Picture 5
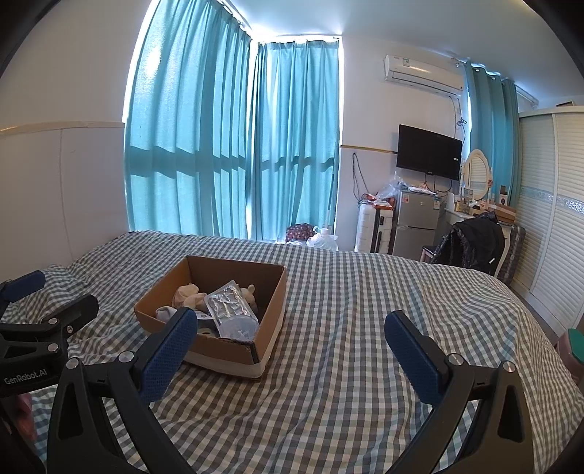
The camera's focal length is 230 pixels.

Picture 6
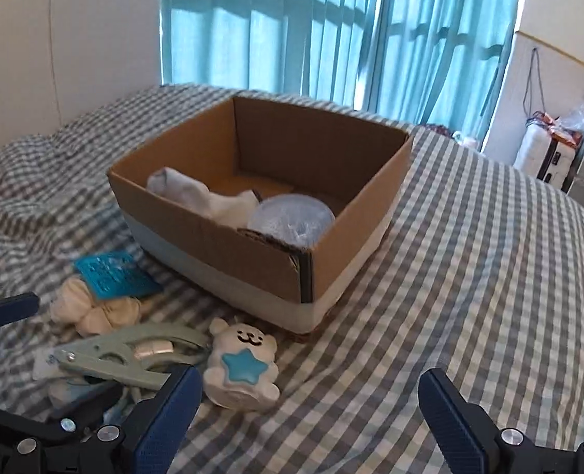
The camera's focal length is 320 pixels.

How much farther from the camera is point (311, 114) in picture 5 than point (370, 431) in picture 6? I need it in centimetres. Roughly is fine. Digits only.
188
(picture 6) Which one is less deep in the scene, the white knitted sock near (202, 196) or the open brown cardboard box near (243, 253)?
open brown cardboard box
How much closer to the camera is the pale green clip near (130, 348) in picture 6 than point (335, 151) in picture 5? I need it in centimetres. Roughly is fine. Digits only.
194
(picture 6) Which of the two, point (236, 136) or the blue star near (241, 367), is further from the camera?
point (236, 136)
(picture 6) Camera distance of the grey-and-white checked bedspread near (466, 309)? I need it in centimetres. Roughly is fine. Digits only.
23
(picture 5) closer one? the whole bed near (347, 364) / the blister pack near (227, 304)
whole bed
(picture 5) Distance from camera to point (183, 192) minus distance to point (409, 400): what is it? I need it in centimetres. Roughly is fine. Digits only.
104
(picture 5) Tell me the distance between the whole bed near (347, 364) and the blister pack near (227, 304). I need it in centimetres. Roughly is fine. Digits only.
22
